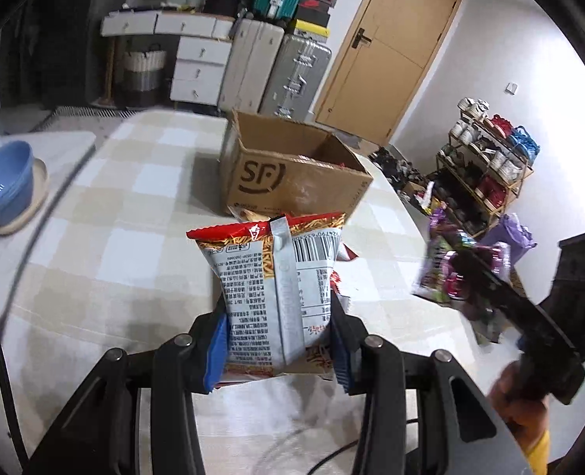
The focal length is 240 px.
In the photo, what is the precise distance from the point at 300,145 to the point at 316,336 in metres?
0.445

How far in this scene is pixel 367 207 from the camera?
52.9 centimetres

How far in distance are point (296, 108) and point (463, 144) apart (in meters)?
1.364

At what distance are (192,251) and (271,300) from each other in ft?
0.757

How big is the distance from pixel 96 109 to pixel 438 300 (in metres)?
2.364

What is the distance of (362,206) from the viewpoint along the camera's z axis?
0.522 meters

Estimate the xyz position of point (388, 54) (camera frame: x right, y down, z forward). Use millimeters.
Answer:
(996, -1830, 1768)

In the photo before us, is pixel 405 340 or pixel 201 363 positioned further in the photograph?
pixel 405 340

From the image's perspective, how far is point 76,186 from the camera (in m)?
0.274

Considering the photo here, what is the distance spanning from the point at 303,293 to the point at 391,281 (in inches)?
13.53

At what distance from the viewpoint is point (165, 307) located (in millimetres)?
231

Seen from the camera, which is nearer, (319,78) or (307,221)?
(307,221)

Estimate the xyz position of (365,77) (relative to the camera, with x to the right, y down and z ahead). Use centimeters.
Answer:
(76.4, -162.4, 199.0)

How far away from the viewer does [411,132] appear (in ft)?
7.782

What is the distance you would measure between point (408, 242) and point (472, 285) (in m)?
0.387

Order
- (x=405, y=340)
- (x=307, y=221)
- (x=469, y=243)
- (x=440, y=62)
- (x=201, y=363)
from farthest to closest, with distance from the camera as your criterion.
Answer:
(x=440, y=62), (x=405, y=340), (x=469, y=243), (x=307, y=221), (x=201, y=363)

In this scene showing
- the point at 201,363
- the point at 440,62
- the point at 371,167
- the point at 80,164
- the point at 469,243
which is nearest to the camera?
the point at 201,363

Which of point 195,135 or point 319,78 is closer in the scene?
point 195,135

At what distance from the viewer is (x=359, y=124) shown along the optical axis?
2446 mm

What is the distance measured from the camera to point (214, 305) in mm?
257

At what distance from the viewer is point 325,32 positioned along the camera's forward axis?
1329 millimetres

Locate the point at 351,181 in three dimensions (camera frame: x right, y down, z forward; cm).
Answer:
(9.2, -8.7, 35.9)

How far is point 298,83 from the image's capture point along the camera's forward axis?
5.050 ft
